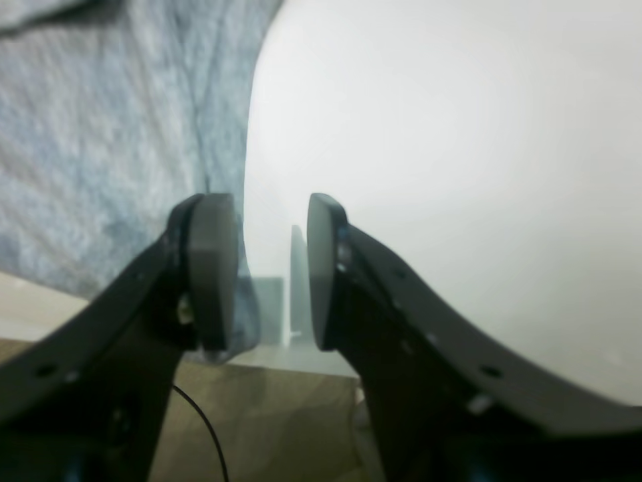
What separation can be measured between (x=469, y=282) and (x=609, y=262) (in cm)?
7.5

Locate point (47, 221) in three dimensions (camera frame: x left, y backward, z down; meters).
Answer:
(0.112, -0.140, -0.008)

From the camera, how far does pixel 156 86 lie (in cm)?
14.0

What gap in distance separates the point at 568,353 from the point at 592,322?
2.0 cm

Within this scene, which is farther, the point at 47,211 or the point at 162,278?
the point at 47,211

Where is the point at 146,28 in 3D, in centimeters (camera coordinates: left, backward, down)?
(6.7, -13.5, -8.2)

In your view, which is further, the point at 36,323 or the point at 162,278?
the point at 36,323

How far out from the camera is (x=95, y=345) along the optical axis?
0.191ft

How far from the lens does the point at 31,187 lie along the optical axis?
137 millimetres

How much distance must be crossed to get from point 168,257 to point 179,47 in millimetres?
99

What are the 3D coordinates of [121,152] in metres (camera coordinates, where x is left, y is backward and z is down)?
(0.081, -0.142, -0.036)

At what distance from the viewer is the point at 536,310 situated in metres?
0.197

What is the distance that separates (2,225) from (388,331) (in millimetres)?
157

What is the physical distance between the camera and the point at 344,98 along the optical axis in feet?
0.513

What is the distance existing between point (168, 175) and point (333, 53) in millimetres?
85

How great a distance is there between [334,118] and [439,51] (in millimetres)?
52

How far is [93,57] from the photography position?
0.133 m

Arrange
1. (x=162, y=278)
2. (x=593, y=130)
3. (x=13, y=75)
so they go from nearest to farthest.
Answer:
1. (x=162, y=278)
2. (x=13, y=75)
3. (x=593, y=130)

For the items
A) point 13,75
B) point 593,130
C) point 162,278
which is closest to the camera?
point 162,278

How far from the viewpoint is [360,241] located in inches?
3.58

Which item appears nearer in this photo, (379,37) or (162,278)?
(162,278)

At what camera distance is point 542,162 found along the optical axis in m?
0.178

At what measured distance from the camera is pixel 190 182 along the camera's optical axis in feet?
0.487
